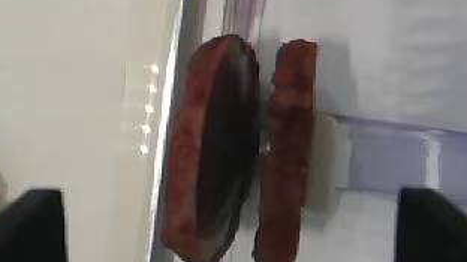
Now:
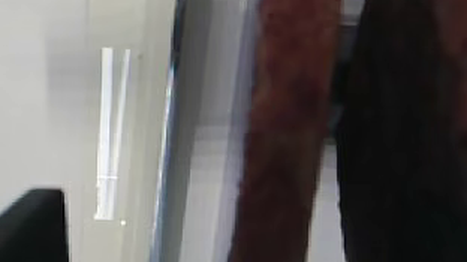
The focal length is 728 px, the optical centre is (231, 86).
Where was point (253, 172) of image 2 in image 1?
[174, 131]
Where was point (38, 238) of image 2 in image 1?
on the gripper
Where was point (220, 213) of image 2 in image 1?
hidden
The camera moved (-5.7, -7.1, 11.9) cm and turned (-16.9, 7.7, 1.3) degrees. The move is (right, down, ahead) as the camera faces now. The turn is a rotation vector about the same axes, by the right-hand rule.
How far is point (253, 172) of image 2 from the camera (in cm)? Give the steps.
In image 1: (174, 131)
Lens distortion: small
Corrected for the turn = (174, 131) rotated by (16.9, -7.7, -1.3) degrees = (69, -86)
Parallax in y = -86 - 172 = -258 px
Pixels from centre = -86 - 86 = -172 px
Depth = (focal length × move down - pixels from centre × move ahead) / parallax = (728 × (-7.1) - (-172) × 11.9) / (-258) = (-5168.8 - (-2046.8)) / (-258) = -3122 / (-258) = 12.1 cm
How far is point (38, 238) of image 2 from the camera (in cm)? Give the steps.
In image 1: it moves with the camera, so can't triangulate
Depth ≈ 10.3 cm
